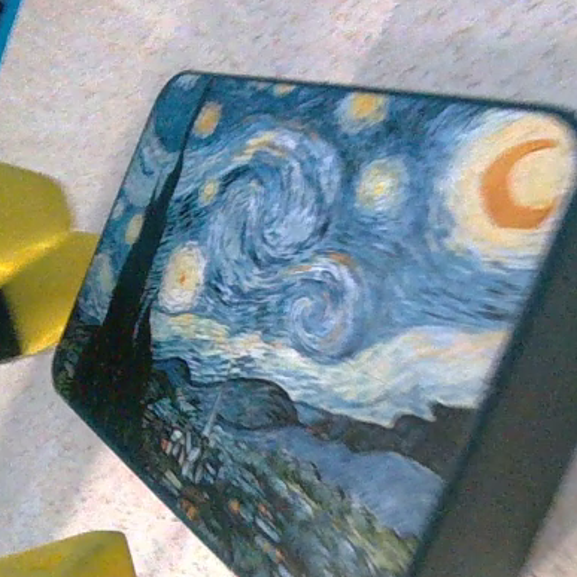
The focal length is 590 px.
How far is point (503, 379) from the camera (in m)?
0.117
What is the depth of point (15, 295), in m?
0.239
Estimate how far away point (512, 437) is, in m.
0.131
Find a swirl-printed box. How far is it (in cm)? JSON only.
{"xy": [357, 307], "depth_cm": 14.0}
